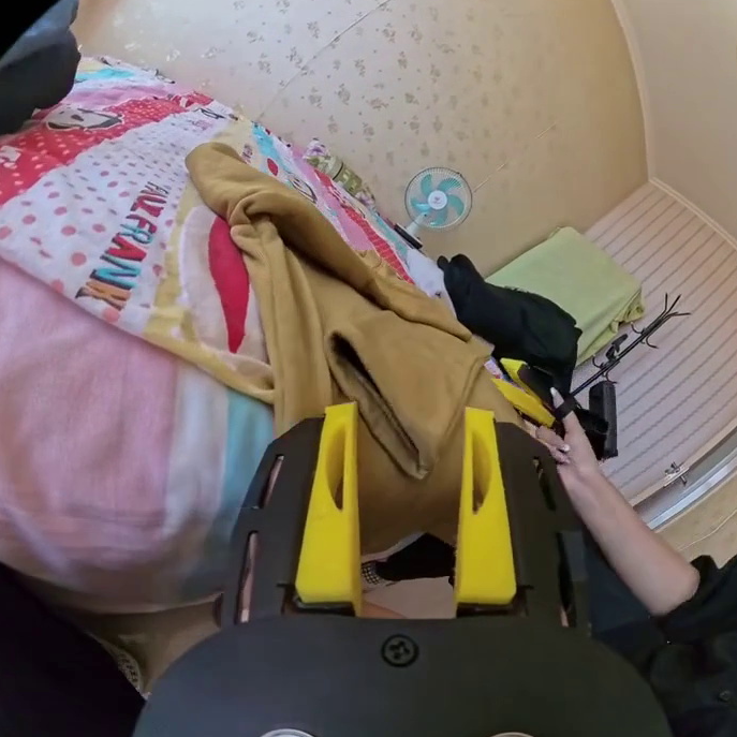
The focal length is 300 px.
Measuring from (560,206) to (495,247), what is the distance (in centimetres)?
71.5

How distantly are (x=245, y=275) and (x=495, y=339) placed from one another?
0.798 meters

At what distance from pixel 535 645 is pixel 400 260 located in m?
1.054

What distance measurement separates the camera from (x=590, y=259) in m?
1.997

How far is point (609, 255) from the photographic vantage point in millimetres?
2109

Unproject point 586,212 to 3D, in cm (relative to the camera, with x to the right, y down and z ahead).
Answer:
(189.5, -152.1, 213.4)

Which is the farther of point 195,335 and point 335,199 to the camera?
point 335,199

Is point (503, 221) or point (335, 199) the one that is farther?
point (503, 221)

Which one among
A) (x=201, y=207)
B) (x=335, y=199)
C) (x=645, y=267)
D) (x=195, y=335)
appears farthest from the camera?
(x=645, y=267)

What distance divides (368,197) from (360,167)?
10.33 inches

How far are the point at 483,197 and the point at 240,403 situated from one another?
234.3 centimetres

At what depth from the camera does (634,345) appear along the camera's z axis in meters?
1.687

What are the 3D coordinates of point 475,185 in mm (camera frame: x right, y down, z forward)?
(692, -1312, 1849)

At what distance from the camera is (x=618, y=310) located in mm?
1801

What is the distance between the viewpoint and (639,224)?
1925 millimetres

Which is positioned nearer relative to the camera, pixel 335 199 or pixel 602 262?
pixel 335 199

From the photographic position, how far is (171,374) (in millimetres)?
142

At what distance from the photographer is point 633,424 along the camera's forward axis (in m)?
1.765

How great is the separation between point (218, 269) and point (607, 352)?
255.7 centimetres

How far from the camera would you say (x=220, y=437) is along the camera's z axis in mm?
152

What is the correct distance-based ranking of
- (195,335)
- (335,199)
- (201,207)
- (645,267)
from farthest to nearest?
(645,267), (335,199), (201,207), (195,335)

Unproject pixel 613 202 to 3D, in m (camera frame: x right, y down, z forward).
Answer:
(2.198, -1.705, 2.049)

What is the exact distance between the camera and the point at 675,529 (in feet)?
2.832
